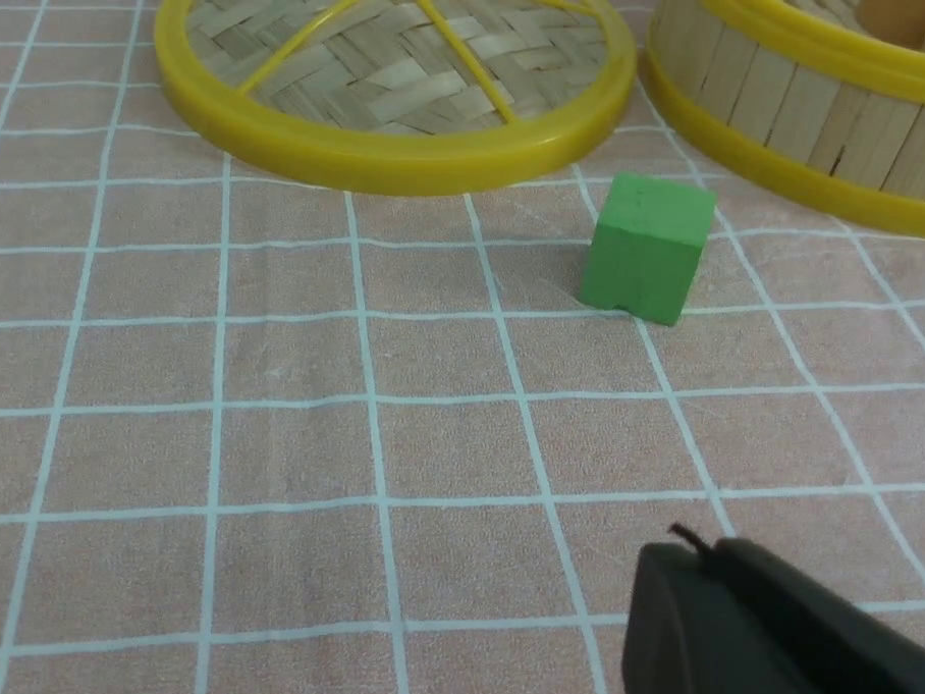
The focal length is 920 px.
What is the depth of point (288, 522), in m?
0.248
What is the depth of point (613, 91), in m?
0.389
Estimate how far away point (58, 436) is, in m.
0.266
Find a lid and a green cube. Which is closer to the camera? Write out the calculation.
Lid: pixel (396, 71), depth ≈ 37.6 cm
Green cube: pixel (646, 250), depth ≈ 29.7 cm
Compare the depths: 29.7 < 37.6
Answer: green cube
